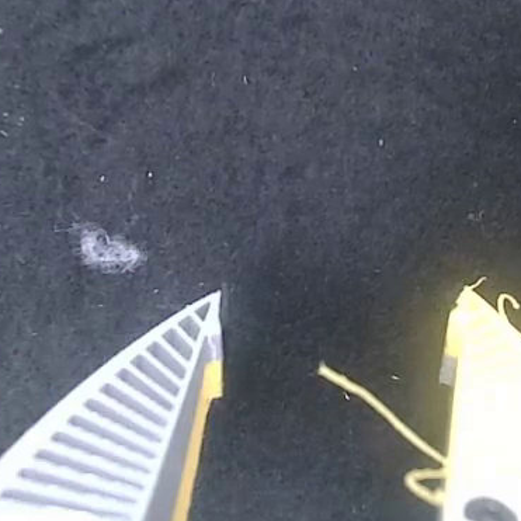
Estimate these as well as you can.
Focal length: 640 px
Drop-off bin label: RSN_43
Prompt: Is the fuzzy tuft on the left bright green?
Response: No, it's whitish

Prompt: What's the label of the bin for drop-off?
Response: RSN_43

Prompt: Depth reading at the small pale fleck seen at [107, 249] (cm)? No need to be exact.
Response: approximately 14 centimetres

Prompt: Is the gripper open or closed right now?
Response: Open

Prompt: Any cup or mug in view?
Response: No

